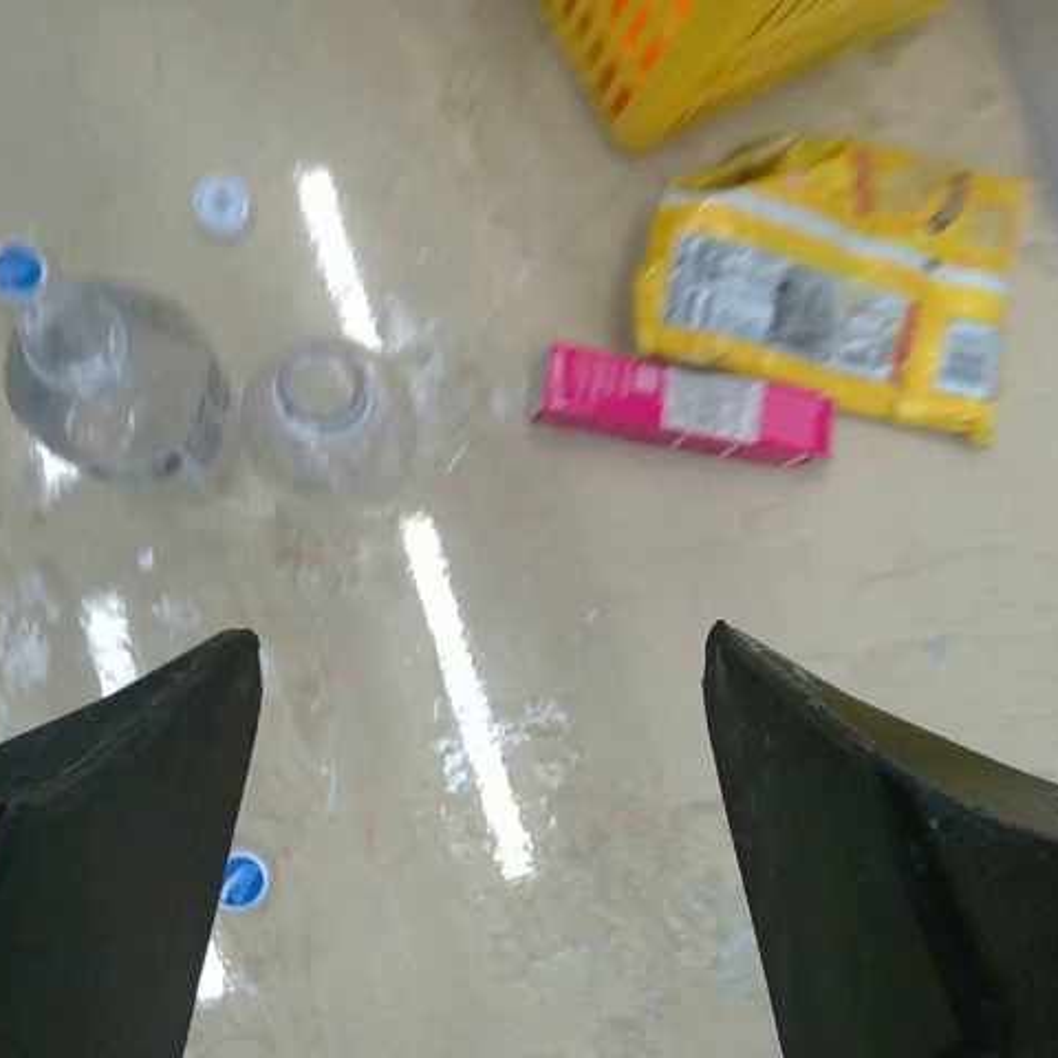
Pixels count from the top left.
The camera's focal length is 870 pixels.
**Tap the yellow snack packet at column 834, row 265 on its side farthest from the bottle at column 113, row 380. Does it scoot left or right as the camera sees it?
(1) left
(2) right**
(1) left

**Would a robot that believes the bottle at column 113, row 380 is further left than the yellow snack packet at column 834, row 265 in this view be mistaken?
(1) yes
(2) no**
(2) no

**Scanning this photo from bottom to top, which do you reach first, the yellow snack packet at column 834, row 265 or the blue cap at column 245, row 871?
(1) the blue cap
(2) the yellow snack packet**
(1) the blue cap

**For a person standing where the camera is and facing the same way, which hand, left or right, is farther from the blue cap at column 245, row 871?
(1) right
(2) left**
(1) right

